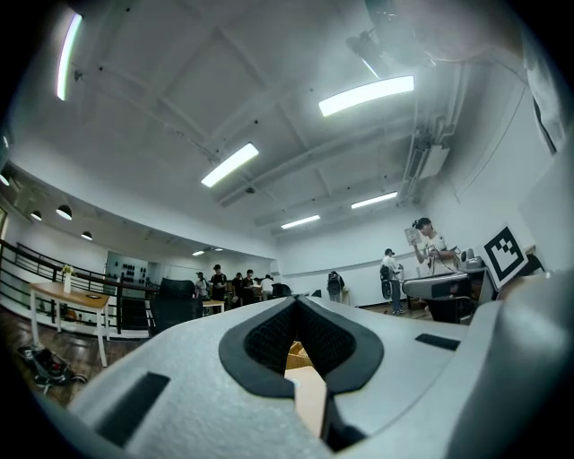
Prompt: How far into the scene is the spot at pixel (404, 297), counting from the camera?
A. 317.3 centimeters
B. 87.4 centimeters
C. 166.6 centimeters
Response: A.

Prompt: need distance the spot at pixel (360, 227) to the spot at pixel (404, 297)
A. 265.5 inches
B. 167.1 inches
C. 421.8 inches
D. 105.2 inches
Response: D.

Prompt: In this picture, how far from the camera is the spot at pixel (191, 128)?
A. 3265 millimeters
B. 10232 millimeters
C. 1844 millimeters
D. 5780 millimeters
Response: C.

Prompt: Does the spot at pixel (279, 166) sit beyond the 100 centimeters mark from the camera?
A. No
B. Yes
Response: B.

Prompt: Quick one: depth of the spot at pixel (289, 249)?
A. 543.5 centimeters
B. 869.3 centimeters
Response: A.

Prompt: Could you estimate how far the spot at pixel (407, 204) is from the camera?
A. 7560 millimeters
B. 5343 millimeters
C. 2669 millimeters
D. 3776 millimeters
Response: D.

